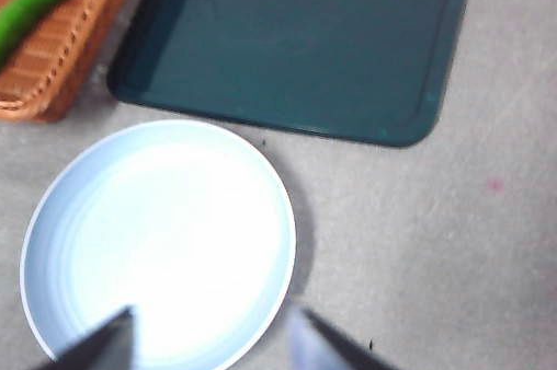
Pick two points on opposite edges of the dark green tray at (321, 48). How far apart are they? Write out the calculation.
True size ≈ 26.7 cm
Edge pixels: (137, 13), (449, 60)
Apparent size = √((449 − 137)² + (60 − 13)²) = 316 px
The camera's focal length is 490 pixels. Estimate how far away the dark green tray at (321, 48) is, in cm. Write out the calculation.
Depth = focal length × true size / apparent size = 490 × 26.7 / 316 = 41.4 cm
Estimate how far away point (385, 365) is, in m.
0.098
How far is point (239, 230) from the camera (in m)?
0.357
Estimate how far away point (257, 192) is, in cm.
36.4
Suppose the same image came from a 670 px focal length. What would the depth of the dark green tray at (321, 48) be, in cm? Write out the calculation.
Depth = focal length × true size / apparent size = 670 × 26.7 / 316 = 56.6 cm
